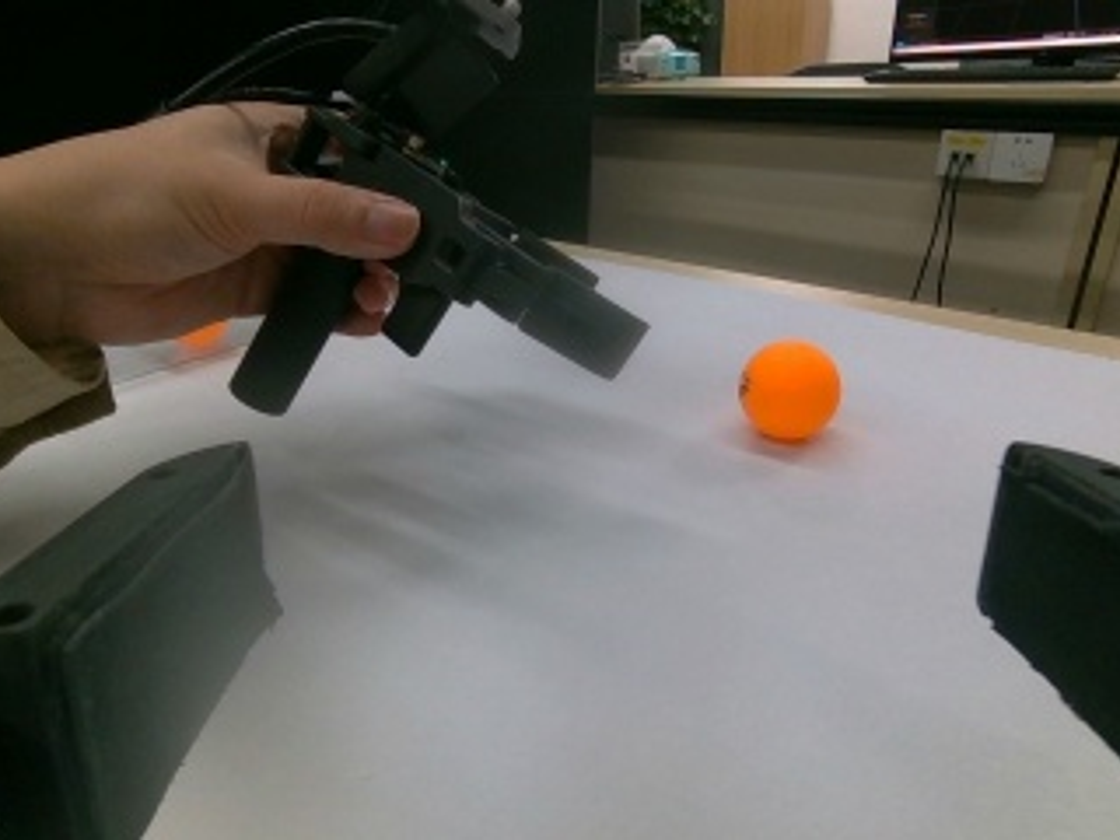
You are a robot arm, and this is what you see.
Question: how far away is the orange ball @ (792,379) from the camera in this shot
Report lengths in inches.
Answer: Its depth is about 11.4 inches.

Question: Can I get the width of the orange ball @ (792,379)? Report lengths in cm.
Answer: Somewhere near 3.8 centimetres.

